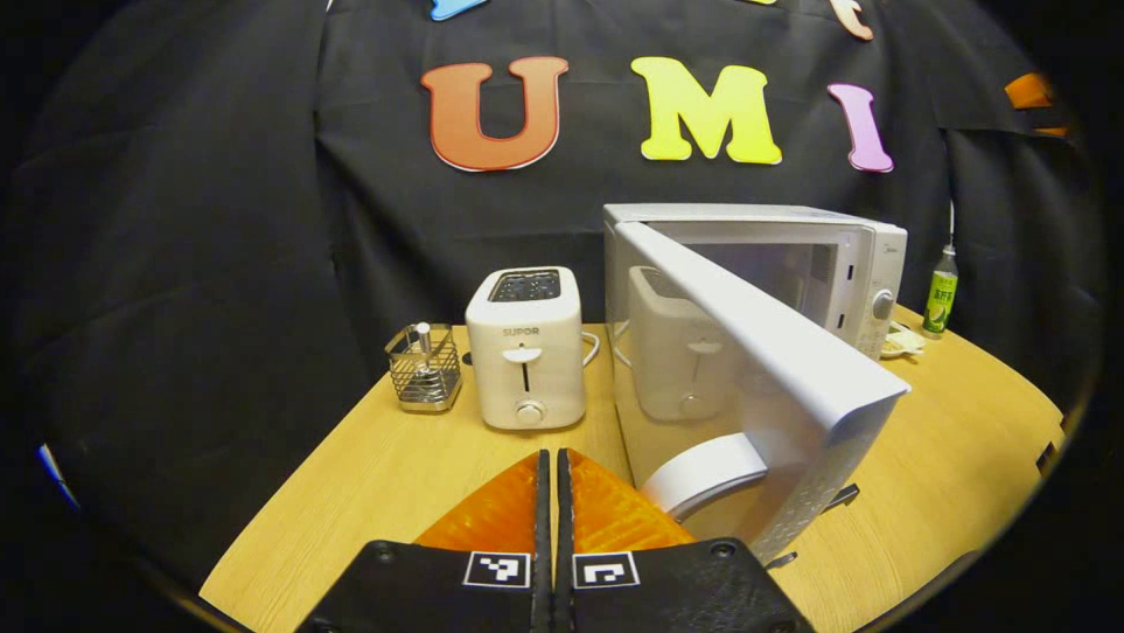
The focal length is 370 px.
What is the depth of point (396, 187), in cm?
69.8
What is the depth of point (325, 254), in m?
0.689
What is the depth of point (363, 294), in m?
0.750
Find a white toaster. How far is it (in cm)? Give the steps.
Location: (526, 303)
Opposite edges: (471, 351), (581, 345)
Size in the image = sqrt((581 - 471)^2 + (351 - 345)^2) = 110 px
Actual size ≈ 11.2 cm
Distance = focal length * actual size / size in the image = 370 * 11.2 / 110 = 37.7 cm
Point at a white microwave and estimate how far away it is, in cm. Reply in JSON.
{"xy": [817, 256], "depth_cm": 43.1}
